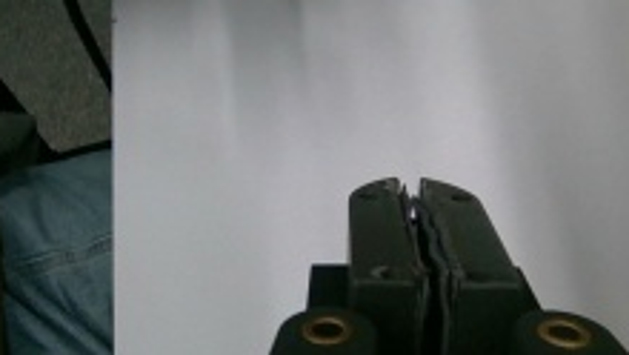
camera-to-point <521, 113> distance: 295 mm
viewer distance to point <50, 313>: 412 mm
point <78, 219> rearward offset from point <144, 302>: 140 mm
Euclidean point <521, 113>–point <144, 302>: 201 mm
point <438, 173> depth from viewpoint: 293 mm
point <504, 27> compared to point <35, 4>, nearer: point <504, 27>
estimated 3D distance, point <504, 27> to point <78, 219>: 306 mm
